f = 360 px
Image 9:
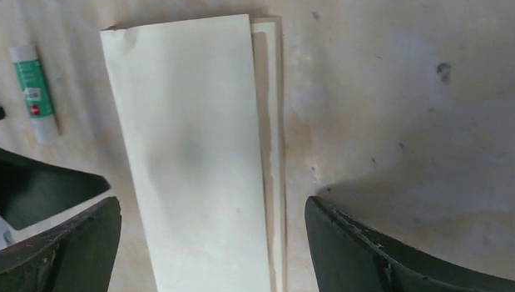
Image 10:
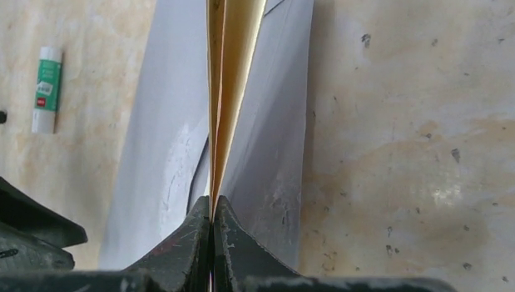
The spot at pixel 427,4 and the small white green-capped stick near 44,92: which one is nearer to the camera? spot at pixel 427,4
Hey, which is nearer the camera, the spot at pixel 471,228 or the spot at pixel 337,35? spot at pixel 471,228
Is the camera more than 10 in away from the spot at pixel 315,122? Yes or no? No.
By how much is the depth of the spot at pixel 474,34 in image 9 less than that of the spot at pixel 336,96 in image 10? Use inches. 2.2
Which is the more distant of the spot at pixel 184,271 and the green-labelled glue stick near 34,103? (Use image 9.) green-labelled glue stick near 34,103
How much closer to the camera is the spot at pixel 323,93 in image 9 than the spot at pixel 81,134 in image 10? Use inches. 6.6
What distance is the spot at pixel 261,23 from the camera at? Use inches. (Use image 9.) 5.5
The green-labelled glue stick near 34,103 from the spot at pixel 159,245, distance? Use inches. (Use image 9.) 7.0
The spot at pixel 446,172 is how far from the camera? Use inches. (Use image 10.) 5.1
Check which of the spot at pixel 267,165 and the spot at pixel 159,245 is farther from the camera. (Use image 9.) spot at pixel 159,245
